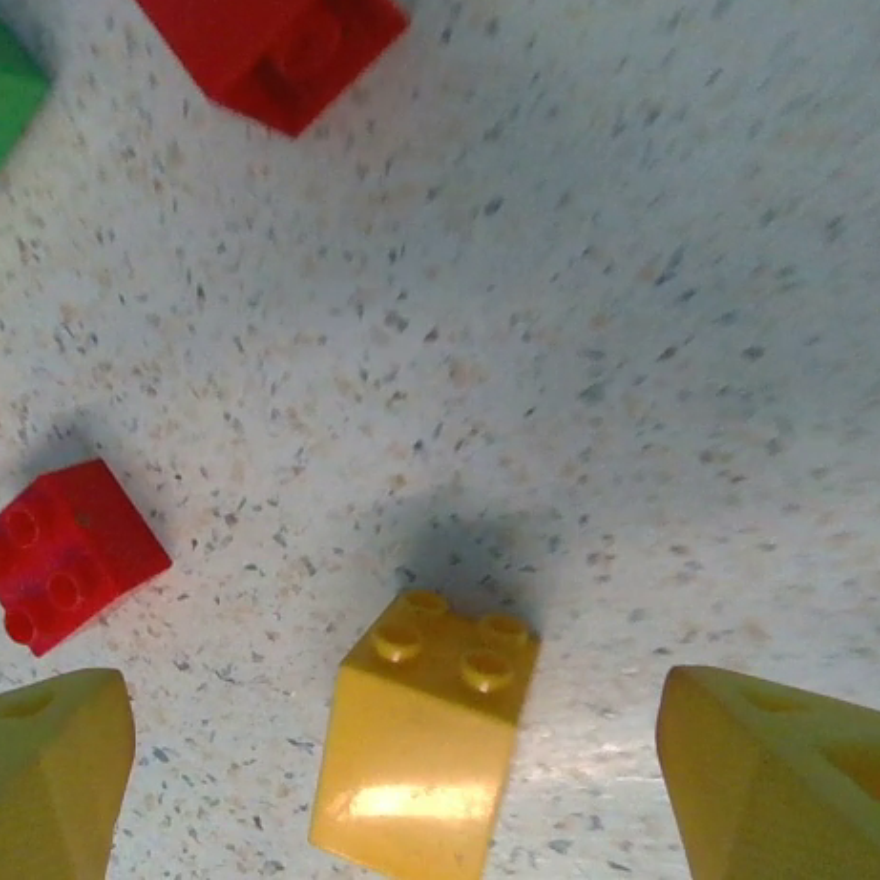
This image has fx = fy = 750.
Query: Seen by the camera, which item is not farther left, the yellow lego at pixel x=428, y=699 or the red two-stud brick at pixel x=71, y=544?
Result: the yellow lego
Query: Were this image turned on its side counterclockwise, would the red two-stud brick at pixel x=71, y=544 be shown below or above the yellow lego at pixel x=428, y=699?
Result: below
